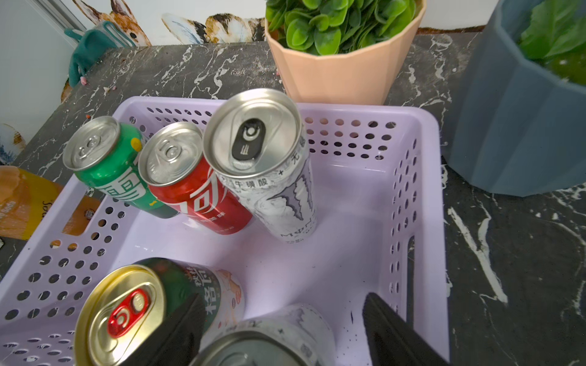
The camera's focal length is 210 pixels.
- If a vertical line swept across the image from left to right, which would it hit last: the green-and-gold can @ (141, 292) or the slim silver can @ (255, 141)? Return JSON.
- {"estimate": "the slim silver can"}
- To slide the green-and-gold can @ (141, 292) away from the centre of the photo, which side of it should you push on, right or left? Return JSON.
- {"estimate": "right"}
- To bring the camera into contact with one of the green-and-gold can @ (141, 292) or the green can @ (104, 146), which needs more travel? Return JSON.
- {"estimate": "the green can"}
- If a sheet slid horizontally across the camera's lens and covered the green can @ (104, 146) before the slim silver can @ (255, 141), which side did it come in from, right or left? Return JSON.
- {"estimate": "left"}
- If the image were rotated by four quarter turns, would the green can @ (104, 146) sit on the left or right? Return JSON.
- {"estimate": "left"}
